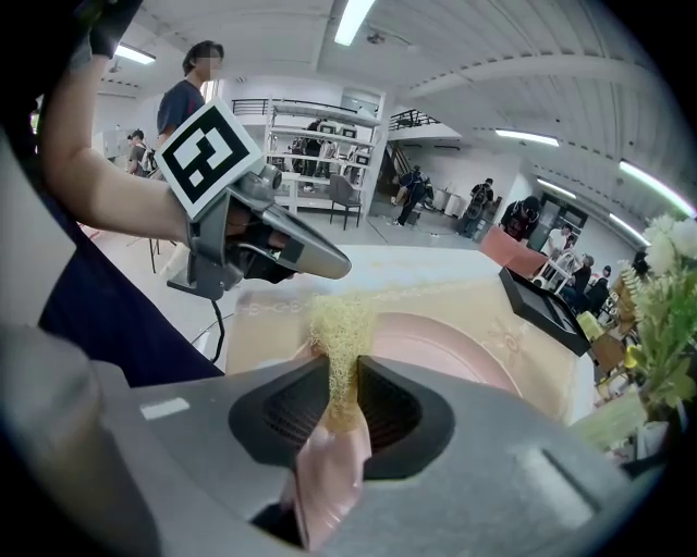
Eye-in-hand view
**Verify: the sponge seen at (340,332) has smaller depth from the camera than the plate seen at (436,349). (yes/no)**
yes

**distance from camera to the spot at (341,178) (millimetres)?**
2137 mm

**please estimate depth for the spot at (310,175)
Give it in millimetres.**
3157 mm

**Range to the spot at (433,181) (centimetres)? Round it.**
463 cm

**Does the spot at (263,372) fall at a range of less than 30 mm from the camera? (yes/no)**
no

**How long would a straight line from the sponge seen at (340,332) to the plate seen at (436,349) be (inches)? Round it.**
5 in

